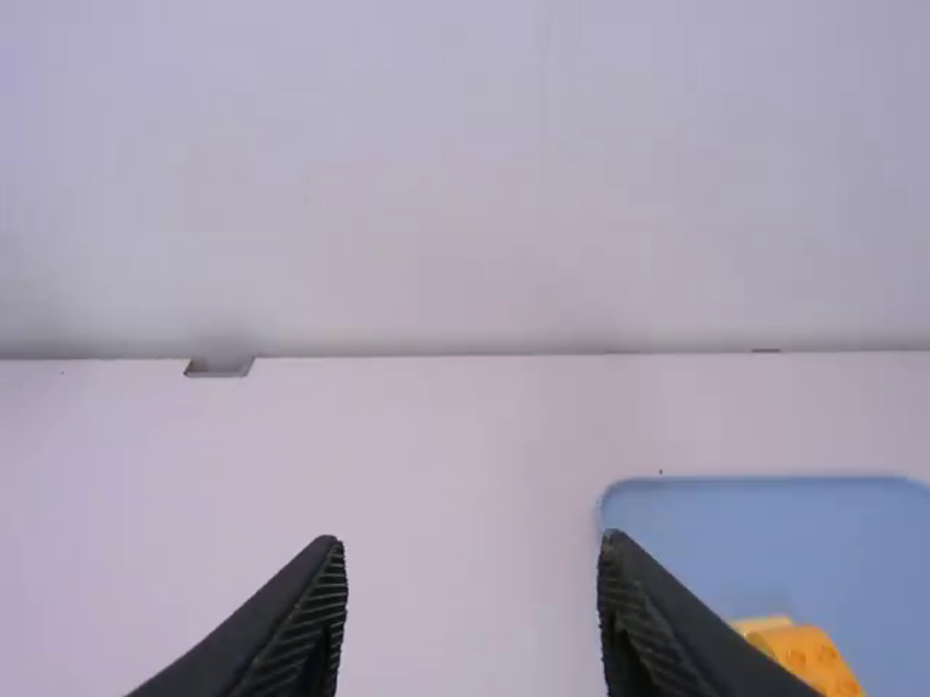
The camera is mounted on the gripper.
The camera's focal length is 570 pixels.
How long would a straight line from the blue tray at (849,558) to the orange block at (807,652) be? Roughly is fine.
15 cm

